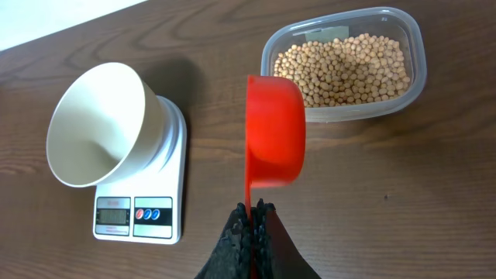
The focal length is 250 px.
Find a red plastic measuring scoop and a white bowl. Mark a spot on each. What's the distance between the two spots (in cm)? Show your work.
Red plastic measuring scoop: at (274, 151), depth ≈ 9.3 cm
White bowl: at (105, 130), depth ≈ 39.0 cm
Gap in the image plane ≈ 22.9 cm
Depth gap = 39.0 - 9.3 = 29.7 cm
Distance = √(gap in the image plane² + depth gap²) = √(22.9² + 29.7²) = 37.5 cm
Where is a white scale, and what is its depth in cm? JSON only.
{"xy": [136, 216], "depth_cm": 35.7}
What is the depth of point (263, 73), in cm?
28.1
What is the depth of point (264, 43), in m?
0.386
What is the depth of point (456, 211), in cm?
24.8
